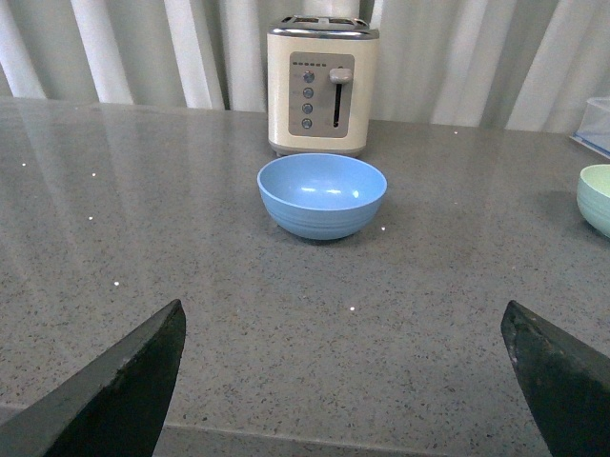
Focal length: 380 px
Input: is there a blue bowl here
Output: Yes.
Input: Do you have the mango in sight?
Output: No.
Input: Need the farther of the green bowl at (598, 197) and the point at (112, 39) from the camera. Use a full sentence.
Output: Of the green bowl at (598, 197) and the point at (112, 39), the more remote from the camera is the point at (112, 39).
